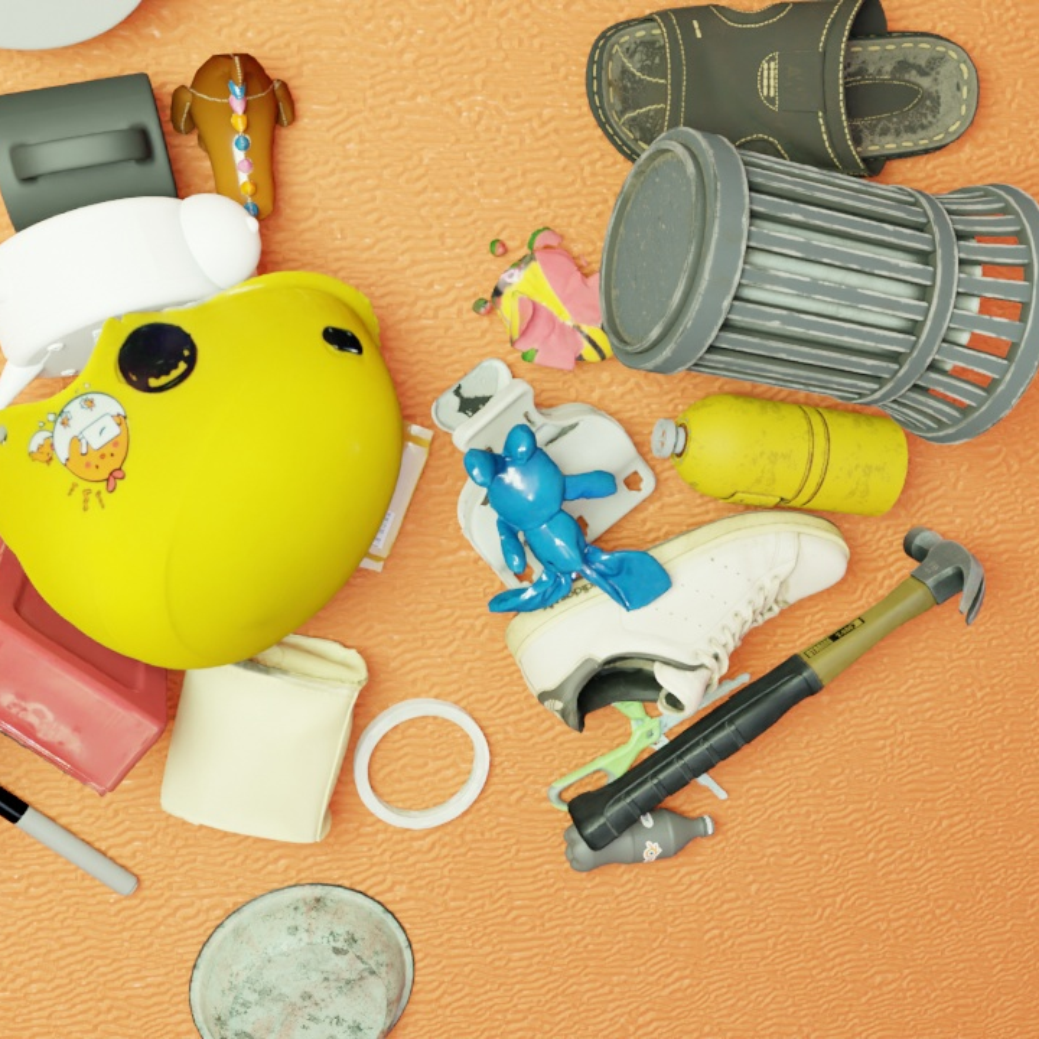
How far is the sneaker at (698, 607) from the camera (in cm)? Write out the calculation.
Edge pixels: (535, 695), (847, 548)
True span parallel to the image plane ≈ 22.8 cm
Apparent span = √((847 - 535)² + (695 - 548)²) = 345 px
Focal length ≈ 1320 px
Depth = focal length · true span / apparent span = 1320 · 22.8 / 345 = 87.2 cm
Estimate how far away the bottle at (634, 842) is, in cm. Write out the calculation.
Edge pixels: (565, 854), (714, 823)
True span parallel to the image plane ≈ 11.0 cm
Apparent span = √((714 - 565)² + (854 - 823)²) = 152 px
Depth = focal length · true span / apparent span = 1320 · 11.0 / 152 = 95.5 cm
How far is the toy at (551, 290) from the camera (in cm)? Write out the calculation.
Edge pixels: (510, 264), (605, 359)
True span parallel to the image plane ≈ 8.5 cm
Apparent span = √((605 - 510)² + (359 - 264)²) = 134 px
Depth = focal length · true span / apparent span = 1320 · 8.5 / 134 = 83.7 cm
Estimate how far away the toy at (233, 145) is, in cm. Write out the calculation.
Edge pixels: (250, 54), (250, 213)
True span parallel to the image plane ≈ 8.8 cm
Apparent span = 213 - 54 = 159 px
Depth = focal length · true span / apparent span = 1320 · 8.8 / 159 = 73.1 cm
